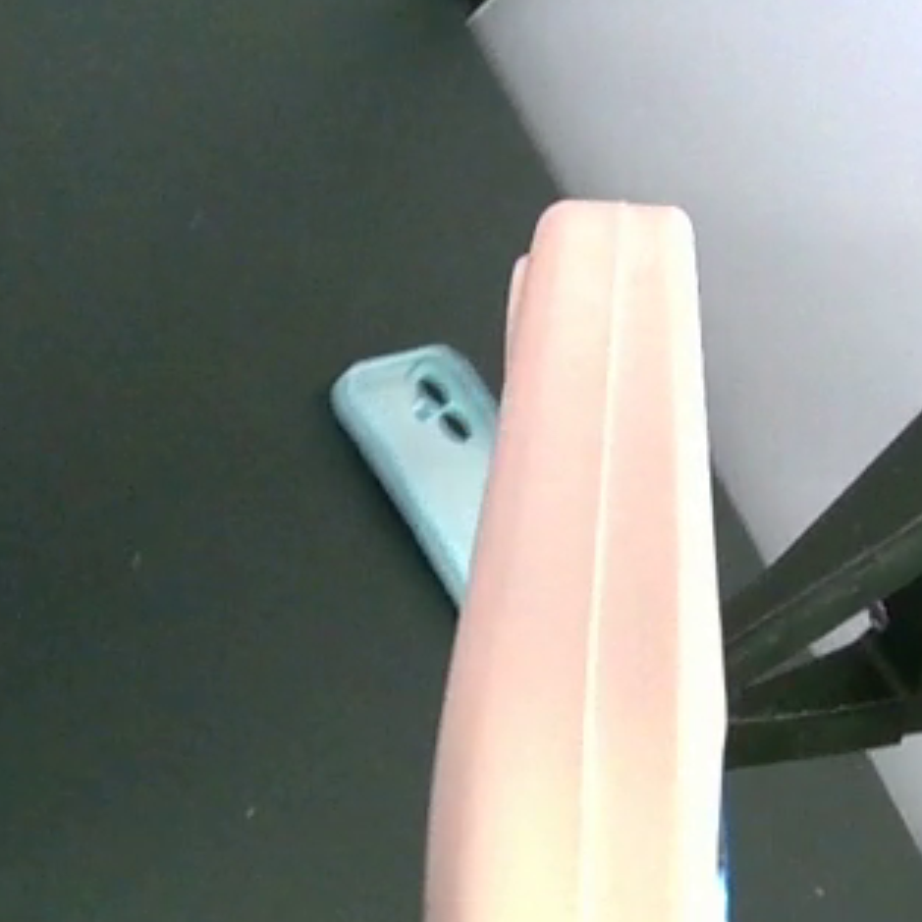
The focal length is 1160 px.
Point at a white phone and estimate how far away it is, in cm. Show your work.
Location: (572, 835)
Endpoints: (440, 740), (723, 740)
Size in the image = 723 - 440 = 283 px
Real size ~ 1.5 cm
Distance = focal length * real size / size in the image = 1160 * 1.5 / 283 = 6.1 cm
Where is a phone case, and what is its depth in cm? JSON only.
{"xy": [416, 410], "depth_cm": 47.6}
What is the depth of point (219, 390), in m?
0.405
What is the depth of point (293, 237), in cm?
47.3
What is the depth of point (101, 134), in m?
0.418
